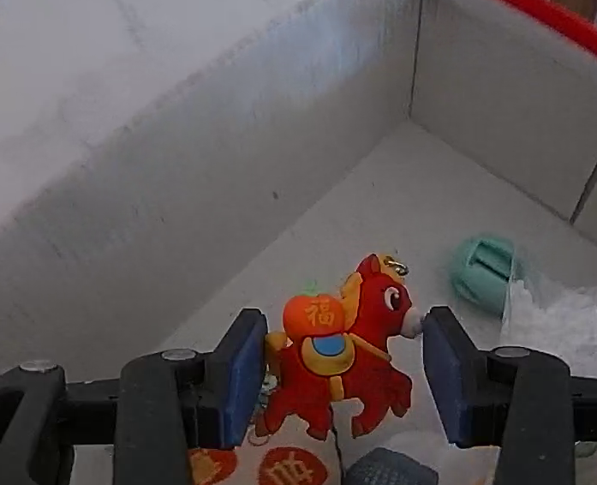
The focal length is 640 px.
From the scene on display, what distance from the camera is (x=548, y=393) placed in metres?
0.089

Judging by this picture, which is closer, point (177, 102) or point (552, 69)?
point (177, 102)

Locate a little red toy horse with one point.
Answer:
[343, 355]

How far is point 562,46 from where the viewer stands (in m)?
0.216

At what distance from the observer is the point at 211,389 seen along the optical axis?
0.352 feet

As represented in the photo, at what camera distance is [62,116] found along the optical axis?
34.1 centimetres

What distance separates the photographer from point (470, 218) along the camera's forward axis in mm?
290

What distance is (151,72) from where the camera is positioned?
35.6cm

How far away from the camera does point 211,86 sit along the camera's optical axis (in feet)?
0.659

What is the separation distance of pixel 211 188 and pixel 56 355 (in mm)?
83

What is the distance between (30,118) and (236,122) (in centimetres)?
18.2

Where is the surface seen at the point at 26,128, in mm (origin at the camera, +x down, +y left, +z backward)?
(-61, 155, -338)

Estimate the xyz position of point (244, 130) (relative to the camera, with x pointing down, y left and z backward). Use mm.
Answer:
(-40, 20, -227)

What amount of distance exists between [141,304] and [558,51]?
0.185 metres

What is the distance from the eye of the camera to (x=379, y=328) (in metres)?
0.151

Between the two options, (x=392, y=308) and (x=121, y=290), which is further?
(x=121, y=290)

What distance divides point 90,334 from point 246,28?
0.739 feet

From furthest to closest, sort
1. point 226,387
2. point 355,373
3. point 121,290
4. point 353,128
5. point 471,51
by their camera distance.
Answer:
point 353,128 → point 471,51 → point 121,290 → point 355,373 → point 226,387

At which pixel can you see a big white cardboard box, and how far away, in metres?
(198, 149), 0.214 metres
